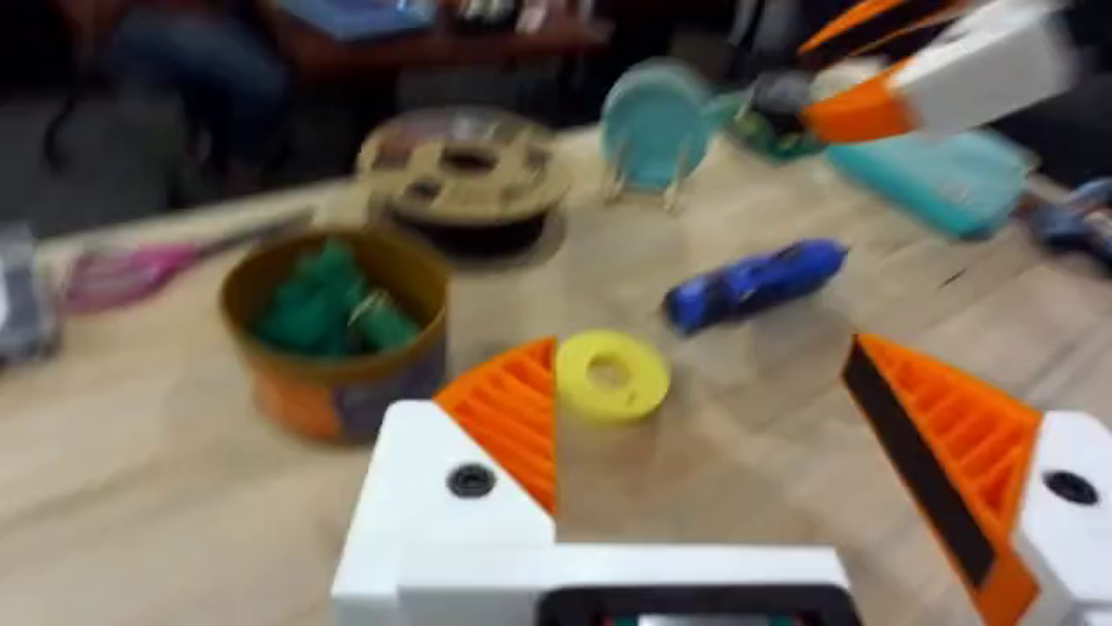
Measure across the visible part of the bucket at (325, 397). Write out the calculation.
Physical size: about 14.6 cm
Edges: (333, 230), (333, 440)
Apparent size = 440 - 230 = 210 px
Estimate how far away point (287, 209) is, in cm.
60.9
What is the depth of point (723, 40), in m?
2.898
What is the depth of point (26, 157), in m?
2.033
